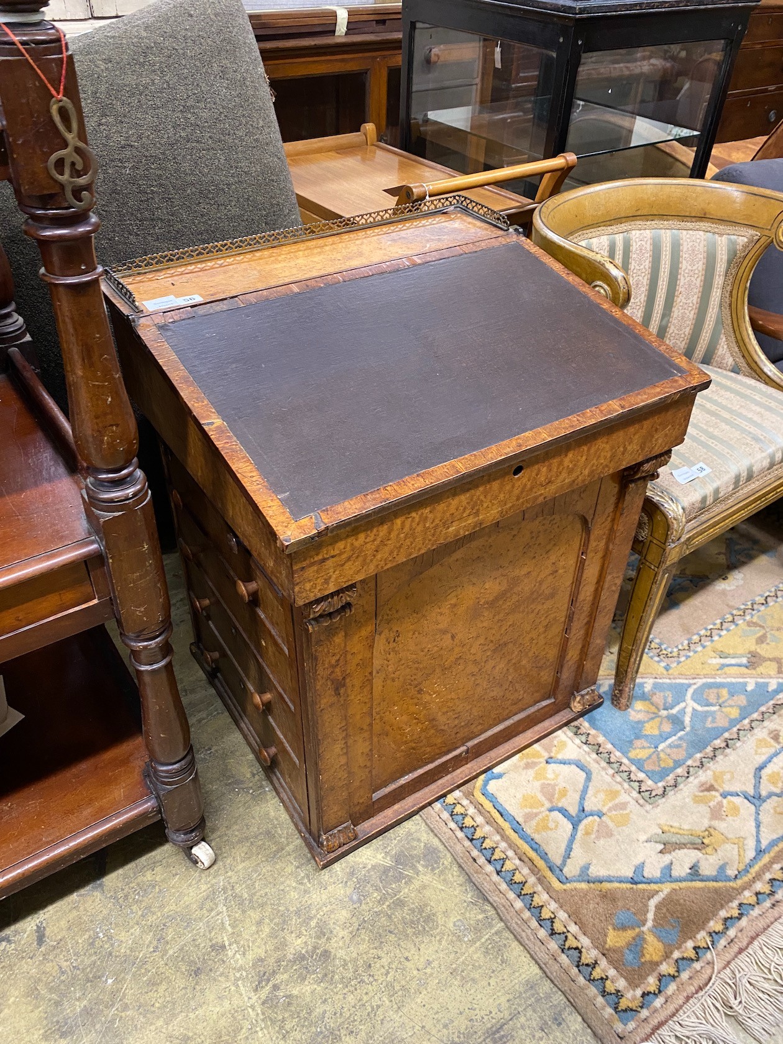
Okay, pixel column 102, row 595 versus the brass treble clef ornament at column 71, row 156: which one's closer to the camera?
the brass treble clef ornament at column 71, row 156
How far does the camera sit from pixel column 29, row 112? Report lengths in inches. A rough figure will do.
43 in
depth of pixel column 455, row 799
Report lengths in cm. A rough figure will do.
182 cm
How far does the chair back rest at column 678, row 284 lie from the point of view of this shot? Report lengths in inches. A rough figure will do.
83 in
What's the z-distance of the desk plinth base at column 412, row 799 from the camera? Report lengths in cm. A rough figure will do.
179 cm
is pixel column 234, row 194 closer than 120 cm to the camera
no
